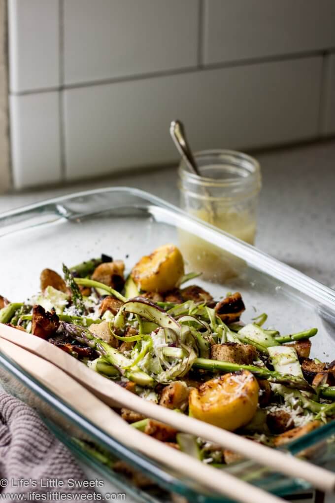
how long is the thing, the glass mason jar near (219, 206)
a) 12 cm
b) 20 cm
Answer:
a
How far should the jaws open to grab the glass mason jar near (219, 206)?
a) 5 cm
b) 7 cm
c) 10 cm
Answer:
b
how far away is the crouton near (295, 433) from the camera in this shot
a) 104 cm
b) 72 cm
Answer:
b
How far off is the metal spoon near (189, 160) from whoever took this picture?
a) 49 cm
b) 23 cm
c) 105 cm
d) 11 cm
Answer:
c
